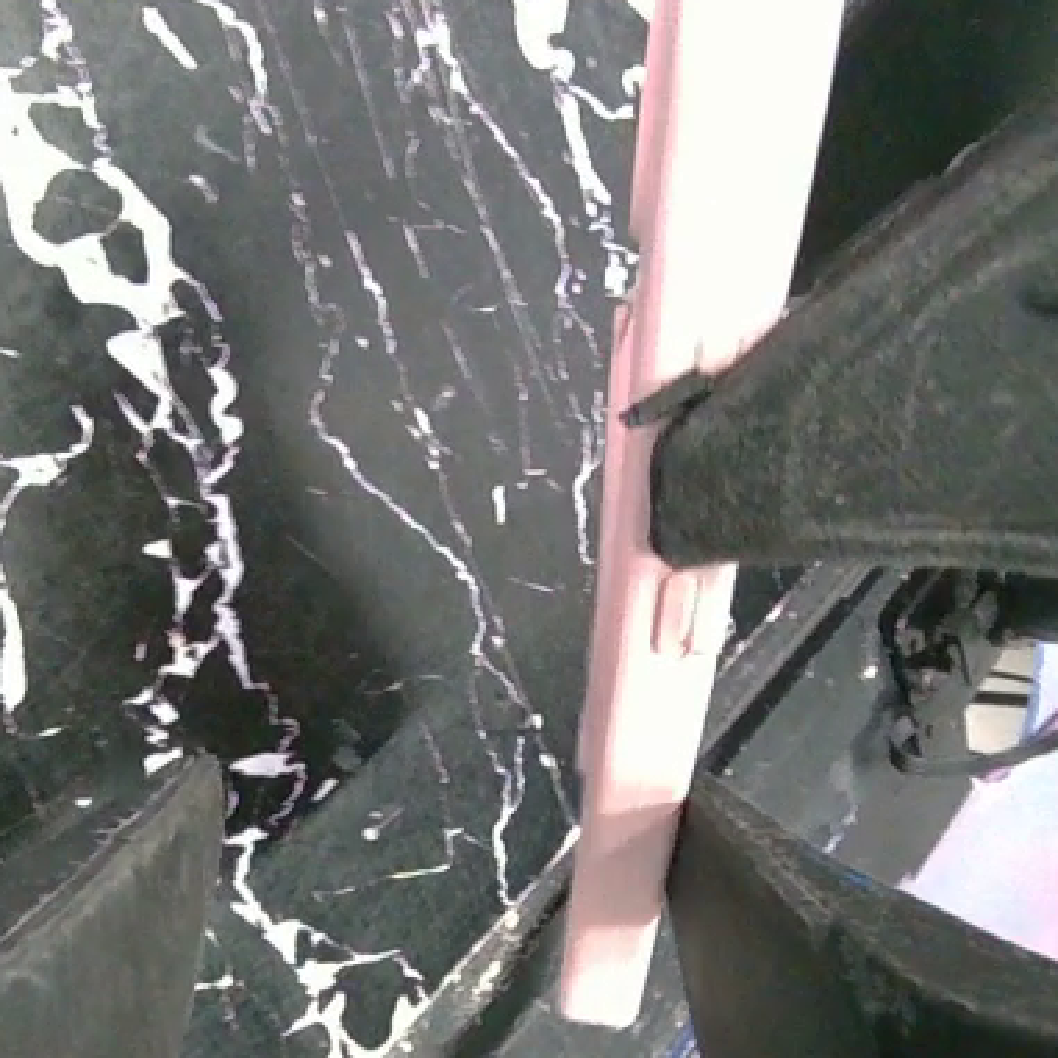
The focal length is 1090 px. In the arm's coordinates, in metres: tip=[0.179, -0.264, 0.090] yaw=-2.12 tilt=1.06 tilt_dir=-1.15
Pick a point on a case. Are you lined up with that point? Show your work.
Case: pixel (653, 676)
Going straight down, the gripper lands at: (438, 788)
Offset right in the picture ≈ -0.007 m, after correcting for the viewing angle (in raw pixels, the point is right of the landing spot)
Offset up in the picture ≈ 0.019 m
Picture right, in the arm's axes = (cos(yaw), sin(yaw)) = (cos(-2.12), sin(-2.12)) = (-0.522, -0.853)
Picture up, in the arm's axes = (-sin(yaw), cos(yaw)) = (0.853, -0.522)
Move = offset right × picture right + offset up × picture up = -0.007 × (-0.522, -0.853) + 0.019 × (0.853, -0.522) = (0.020, -0.004) m
New position = tip + move = (0.179, -0.264) + (0.020, -0.004) = (0.199, -0.268) m
Length of the move = √(0.020² + (-0.004)²) = 0.02040 m
Lined up (within 0.02 m)? 0.02040 ≥ 0.02, so no
